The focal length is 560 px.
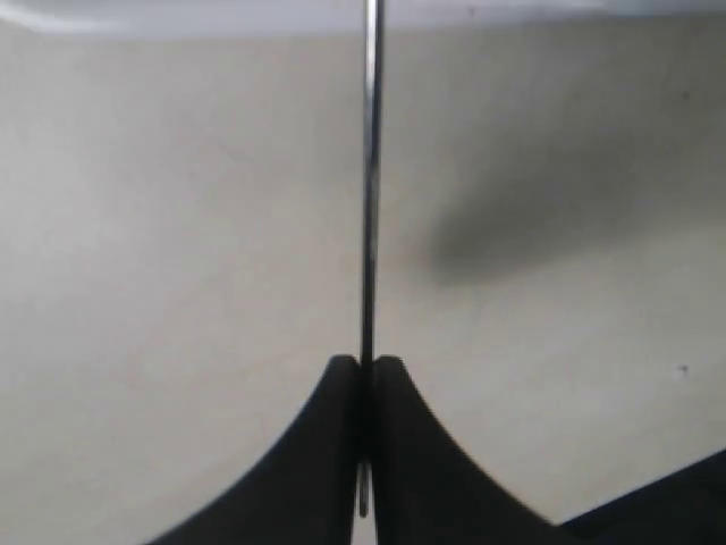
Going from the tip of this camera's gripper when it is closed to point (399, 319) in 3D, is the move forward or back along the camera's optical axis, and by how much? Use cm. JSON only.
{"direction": "forward", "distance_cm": 4.1}

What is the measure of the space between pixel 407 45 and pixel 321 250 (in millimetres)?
55

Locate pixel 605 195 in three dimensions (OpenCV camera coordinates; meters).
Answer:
(0.066, -0.014, 0.152)

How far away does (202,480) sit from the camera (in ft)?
0.58

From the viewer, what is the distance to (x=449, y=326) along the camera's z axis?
164 mm

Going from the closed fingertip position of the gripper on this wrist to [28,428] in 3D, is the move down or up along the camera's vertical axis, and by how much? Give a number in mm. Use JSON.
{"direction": "down", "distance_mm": 20}

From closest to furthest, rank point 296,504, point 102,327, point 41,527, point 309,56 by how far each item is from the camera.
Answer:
point 296,504 < point 309,56 < point 102,327 < point 41,527

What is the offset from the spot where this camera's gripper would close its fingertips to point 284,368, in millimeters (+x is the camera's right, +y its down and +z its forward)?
(-24, 3, 43)

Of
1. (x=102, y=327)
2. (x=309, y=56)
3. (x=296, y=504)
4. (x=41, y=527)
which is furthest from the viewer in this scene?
(x=41, y=527)

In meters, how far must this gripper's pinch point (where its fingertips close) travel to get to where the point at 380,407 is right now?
0.03

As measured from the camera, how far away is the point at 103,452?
16.8cm

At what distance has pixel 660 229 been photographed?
159 mm

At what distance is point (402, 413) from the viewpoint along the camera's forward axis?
3.57 inches

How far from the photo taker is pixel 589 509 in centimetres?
21.1

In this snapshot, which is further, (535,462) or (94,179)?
(535,462)

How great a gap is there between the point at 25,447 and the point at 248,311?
0.08 meters

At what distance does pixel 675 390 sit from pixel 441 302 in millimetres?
93

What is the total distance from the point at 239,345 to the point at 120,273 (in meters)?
0.04

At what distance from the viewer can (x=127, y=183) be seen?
0.13 meters

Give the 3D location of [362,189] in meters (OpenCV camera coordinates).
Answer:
(0.000, -0.015, 0.141)

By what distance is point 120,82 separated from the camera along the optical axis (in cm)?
12.2

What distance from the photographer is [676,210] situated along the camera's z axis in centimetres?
15.7

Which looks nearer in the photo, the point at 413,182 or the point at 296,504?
the point at 296,504

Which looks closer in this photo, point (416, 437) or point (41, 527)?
point (416, 437)

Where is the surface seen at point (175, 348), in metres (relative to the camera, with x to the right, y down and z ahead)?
(-0.051, 0.028, 0.155)

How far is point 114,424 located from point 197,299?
0.162 ft

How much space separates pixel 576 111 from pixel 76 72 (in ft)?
0.38
